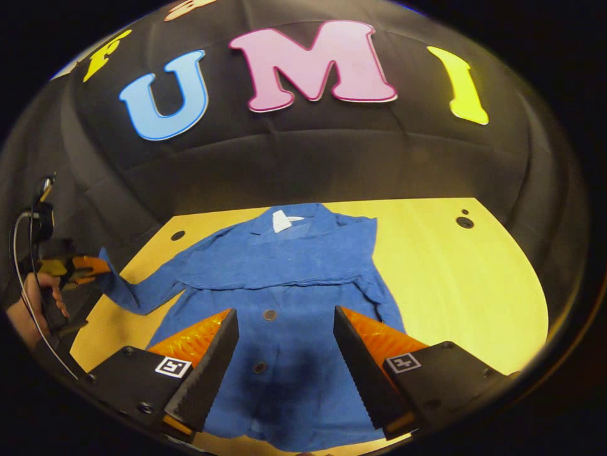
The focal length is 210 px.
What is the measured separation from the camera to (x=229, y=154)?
0.518 meters

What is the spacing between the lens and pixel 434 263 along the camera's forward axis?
32.8 cm

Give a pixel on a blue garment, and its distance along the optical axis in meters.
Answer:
[281, 304], 0.322 meters

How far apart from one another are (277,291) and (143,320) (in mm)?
318

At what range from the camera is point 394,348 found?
82mm

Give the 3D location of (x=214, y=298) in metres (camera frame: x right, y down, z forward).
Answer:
(-0.172, 0.157, 0.345)

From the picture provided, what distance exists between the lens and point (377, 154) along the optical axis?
477 millimetres

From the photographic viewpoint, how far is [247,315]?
304 mm

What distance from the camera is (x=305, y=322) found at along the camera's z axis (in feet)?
0.921

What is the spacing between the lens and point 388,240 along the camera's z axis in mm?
407

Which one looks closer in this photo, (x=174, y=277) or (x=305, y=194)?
(x=174, y=277)

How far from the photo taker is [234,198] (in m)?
0.638

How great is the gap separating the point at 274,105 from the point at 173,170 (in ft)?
1.346

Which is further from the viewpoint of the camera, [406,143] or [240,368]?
[406,143]

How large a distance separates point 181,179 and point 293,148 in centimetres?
39.6

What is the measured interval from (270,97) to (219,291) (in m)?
0.518

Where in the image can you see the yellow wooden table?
(465,285)

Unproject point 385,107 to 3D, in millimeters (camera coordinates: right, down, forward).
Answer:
(205, -325, 374)

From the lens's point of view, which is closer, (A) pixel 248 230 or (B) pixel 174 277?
(B) pixel 174 277
